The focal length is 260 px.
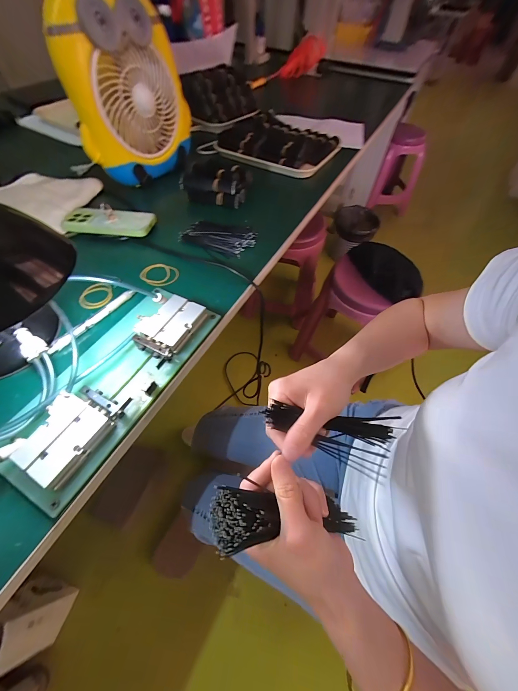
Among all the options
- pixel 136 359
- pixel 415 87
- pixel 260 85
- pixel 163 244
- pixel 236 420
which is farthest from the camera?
pixel 415 87

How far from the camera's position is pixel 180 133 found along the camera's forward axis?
59.9 cm

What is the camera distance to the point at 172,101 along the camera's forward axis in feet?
1.843

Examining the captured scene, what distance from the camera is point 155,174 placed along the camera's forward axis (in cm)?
59.3

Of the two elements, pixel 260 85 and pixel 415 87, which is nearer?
pixel 260 85

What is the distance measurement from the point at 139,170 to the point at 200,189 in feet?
0.490

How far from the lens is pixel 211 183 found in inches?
21.24

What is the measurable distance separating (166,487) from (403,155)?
2203 mm

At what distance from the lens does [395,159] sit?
1621 mm

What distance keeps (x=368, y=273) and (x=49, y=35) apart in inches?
31.89

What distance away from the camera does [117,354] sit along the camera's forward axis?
335 millimetres

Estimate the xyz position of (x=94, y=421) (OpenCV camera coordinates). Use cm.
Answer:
(-17.3, 8.0, 27.4)

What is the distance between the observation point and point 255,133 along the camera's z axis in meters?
0.701

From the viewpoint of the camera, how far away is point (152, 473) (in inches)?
36.10

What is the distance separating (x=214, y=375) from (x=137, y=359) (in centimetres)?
79.6

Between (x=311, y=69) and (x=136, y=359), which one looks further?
(x=311, y=69)

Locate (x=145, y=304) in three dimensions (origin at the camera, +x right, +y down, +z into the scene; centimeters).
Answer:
(-17.1, -6.0, 39.3)

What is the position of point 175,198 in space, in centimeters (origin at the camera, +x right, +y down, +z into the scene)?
(-20.6, -35.8, 63.6)

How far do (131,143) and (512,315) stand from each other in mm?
703

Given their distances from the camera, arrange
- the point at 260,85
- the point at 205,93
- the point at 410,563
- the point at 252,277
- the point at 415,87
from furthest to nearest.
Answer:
the point at 415,87 → the point at 260,85 → the point at 205,93 → the point at 252,277 → the point at 410,563

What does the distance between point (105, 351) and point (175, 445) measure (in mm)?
751

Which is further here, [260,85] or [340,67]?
[340,67]

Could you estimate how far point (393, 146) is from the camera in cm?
152.8
